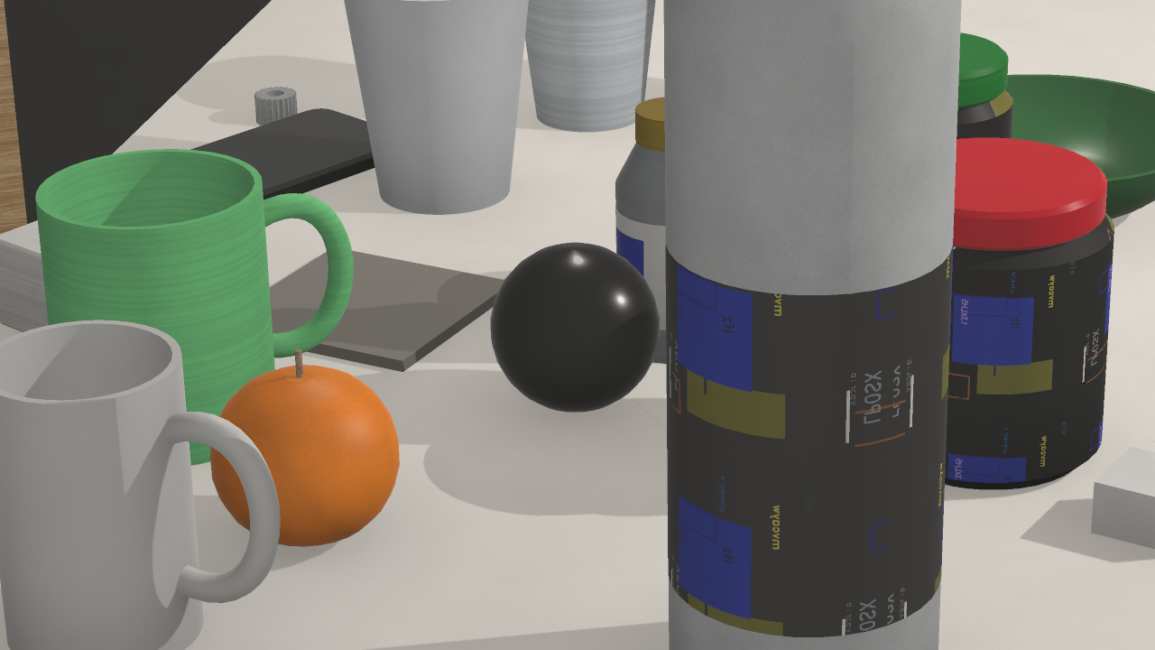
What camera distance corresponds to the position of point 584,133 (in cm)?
142.4

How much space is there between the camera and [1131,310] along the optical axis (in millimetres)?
1208

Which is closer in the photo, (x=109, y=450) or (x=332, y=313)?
(x=109, y=450)

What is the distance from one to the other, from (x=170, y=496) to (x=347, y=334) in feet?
0.849

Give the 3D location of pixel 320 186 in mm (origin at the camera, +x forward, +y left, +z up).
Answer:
(1361, 123, 66)

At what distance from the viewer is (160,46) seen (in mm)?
2564

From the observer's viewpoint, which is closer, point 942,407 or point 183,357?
point 942,407

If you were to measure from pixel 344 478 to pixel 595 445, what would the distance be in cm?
13.6

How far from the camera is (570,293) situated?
1.089 meters

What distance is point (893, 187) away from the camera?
82.8cm

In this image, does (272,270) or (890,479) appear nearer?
(890,479)

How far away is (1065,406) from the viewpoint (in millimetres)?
1045

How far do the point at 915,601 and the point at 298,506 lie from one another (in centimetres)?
22.9

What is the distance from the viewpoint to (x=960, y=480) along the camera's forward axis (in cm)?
105.3

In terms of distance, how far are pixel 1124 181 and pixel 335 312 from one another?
1.179 ft

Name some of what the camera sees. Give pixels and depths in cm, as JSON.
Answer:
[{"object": "mug", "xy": [112, 492], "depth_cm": 92.2}]

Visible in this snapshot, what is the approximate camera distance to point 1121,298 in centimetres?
122.0

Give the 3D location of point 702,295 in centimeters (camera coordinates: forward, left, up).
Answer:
(85.3, -3.7, 0.9)
